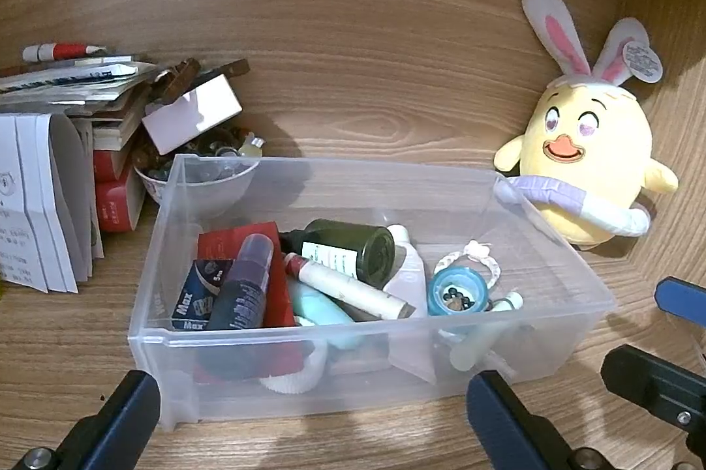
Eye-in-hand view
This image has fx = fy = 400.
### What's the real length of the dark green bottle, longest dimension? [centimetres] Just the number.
6.2

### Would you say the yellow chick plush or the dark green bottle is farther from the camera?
yellow chick plush

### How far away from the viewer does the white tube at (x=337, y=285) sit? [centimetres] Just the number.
23.7

